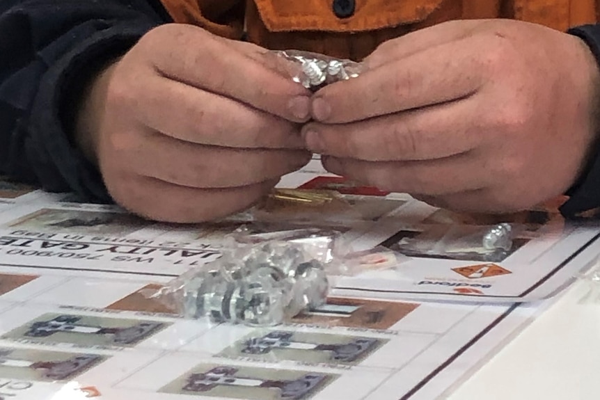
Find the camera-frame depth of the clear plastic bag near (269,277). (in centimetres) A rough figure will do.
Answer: Around 77 cm
